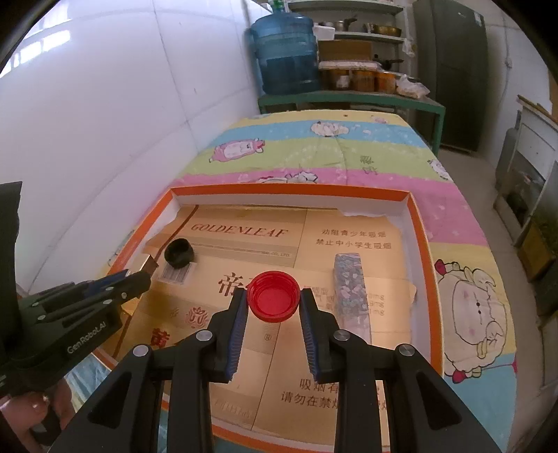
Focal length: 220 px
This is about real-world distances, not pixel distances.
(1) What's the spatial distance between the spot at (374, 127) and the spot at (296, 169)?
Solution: Somewhere around 264 mm.
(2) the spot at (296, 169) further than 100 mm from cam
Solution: Yes
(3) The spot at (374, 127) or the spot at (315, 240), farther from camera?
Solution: My answer is the spot at (374, 127).
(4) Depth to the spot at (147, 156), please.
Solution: I'd estimate 312 mm.
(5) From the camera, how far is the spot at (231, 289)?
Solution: Around 177 mm.
